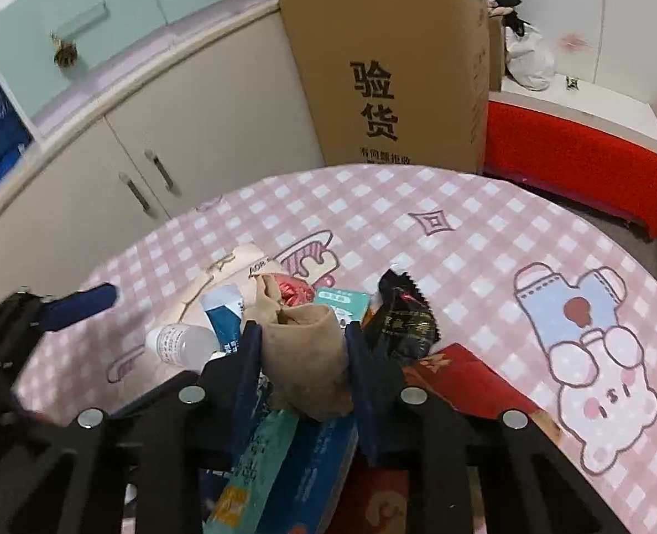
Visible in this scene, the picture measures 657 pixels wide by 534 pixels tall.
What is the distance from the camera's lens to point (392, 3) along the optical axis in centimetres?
51.6

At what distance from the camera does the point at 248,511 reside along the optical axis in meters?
0.102

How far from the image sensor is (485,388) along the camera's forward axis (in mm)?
115

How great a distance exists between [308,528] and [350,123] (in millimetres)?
897

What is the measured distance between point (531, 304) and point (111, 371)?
11.18 inches

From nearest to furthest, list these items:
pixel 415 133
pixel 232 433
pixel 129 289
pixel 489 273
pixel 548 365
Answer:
pixel 232 433, pixel 548 365, pixel 489 273, pixel 129 289, pixel 415 133

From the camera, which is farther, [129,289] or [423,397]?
[129,289]

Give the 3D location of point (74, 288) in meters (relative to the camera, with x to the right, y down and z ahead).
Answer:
(-0.490, 0.049, 0.529)

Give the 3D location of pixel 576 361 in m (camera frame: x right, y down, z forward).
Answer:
(0.140, 0.055, 0.149)

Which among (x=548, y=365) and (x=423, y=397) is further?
(x=548, y=365)

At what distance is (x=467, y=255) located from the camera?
20.7 centimetres

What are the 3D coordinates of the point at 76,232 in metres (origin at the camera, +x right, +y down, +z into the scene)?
(-0.461, -0.056, 0.499)

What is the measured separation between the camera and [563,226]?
0.658 ft

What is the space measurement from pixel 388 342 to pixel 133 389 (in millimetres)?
167

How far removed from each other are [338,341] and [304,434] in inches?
1.84

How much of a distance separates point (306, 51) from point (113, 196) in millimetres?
569

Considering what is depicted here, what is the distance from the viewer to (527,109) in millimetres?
856

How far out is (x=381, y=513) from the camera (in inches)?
3.69

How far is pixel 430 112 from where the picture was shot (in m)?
0.708

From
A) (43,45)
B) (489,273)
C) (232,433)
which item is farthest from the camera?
(43,45)

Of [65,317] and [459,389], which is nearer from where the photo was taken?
[459,389]

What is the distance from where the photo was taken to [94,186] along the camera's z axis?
50.2 centimetres

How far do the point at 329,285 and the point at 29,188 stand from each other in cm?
54.2
